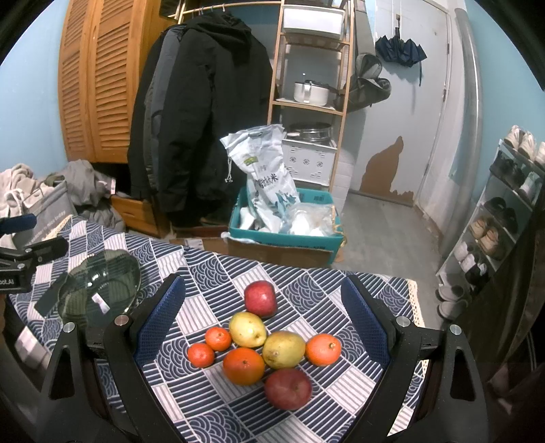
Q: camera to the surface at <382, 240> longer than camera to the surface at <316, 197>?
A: yes
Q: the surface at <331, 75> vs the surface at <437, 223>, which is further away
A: surface at <437, 223>
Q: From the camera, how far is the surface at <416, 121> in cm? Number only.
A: 118.3
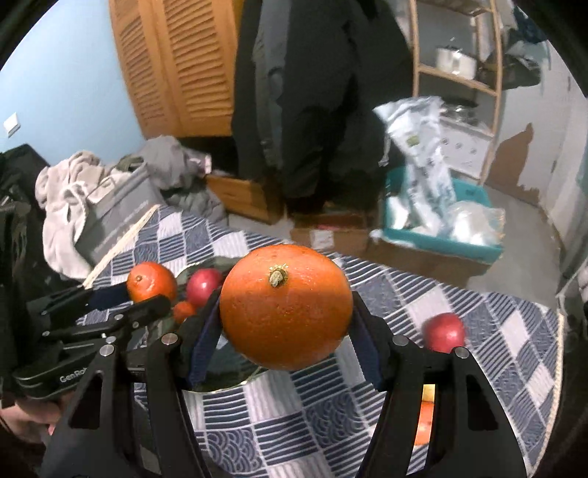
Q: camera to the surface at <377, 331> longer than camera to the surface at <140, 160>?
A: no
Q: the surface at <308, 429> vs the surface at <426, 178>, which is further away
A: surface at <426, 178>
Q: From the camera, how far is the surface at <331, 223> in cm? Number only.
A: 79.9
